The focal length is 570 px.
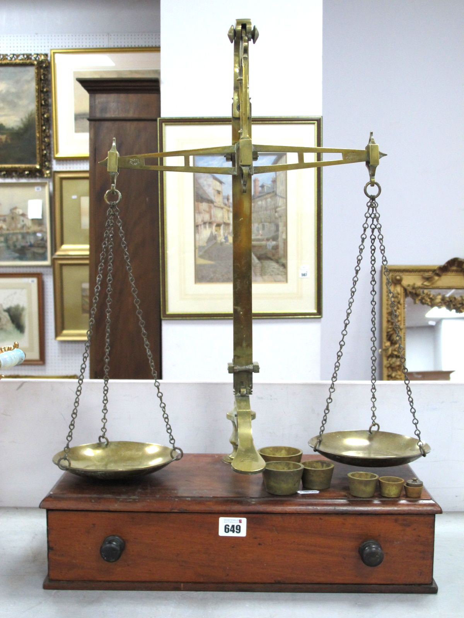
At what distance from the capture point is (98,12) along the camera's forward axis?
8.93 ft

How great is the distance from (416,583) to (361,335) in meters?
1.63

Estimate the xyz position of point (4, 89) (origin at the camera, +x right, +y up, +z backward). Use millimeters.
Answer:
(-1095, 1060, -2750)

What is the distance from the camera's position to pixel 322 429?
1.26m

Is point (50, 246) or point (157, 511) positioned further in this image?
point (50, 246)

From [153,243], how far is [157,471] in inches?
43.2

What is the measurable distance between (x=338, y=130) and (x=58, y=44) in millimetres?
1402

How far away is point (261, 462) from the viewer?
1114mm

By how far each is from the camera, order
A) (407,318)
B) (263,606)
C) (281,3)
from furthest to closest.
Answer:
(407,318)
(281,3)
(263,606)

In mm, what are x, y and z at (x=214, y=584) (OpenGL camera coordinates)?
(-33, -520, -1076)

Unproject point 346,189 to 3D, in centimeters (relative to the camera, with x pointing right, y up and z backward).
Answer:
(52, 54, -259)

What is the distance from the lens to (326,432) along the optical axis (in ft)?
4.63

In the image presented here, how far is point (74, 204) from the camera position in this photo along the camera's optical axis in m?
2.76

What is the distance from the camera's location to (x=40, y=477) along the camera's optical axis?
1.43m

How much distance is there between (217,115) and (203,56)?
21 cm

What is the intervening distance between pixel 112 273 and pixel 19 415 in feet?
2.76

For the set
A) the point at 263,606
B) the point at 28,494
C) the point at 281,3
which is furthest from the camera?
the point at 281,3

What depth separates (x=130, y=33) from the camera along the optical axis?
270 cm

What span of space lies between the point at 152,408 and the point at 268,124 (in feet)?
3.79

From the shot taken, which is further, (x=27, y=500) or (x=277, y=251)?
(x=277, y=251)

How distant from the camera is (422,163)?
260 cm

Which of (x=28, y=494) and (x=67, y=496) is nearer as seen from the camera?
(x=67, y=496)

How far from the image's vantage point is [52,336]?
9.30ft
